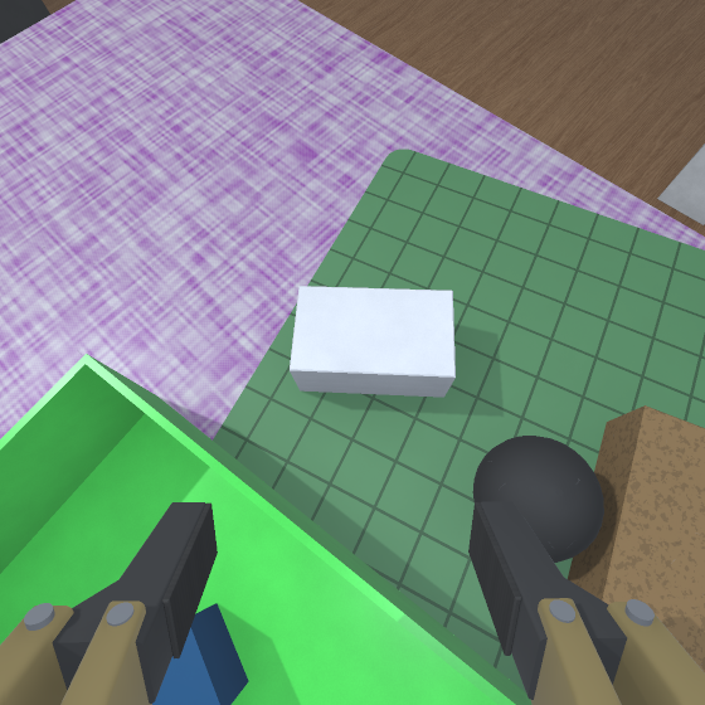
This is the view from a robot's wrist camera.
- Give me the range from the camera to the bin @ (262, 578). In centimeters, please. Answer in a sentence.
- In this image, the depth of the bin @ (262, 578) is roughly 25.2cm.
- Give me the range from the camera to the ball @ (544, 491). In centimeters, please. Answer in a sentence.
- In this image, the depth of the ball @ (544, 491) is roughly 20.6cm.
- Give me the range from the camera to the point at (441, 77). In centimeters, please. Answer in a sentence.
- In this image, the depth of the point at (441, 77) is roughly 146.3cm.
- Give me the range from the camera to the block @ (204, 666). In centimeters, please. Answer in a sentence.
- In this image, the depth of the block @ (204, 666) is roughly 20.1cm.
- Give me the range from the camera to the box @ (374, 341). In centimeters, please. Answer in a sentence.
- In this image, the depth of the box @ (374, 341) is roughly 26.0cm.
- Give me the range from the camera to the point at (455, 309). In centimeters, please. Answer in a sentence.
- In this image, the depth of the point at (455, 309) is roughly 31.5cm.
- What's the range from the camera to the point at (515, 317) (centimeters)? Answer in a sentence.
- Along the camera's viewing axis, the point at (515, 317) is 31.1cm out.
